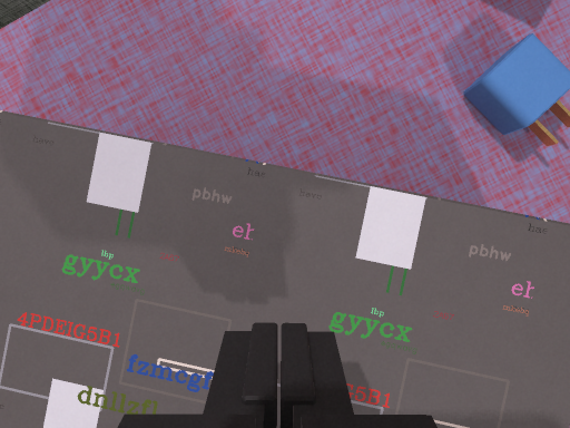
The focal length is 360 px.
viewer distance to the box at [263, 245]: 12 centimetres
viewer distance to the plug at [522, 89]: 15 centimetres
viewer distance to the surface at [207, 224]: 12 centimetres
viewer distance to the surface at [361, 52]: 18 centimetres
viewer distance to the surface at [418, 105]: 18 centimetres
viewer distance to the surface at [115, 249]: 12 centimetres
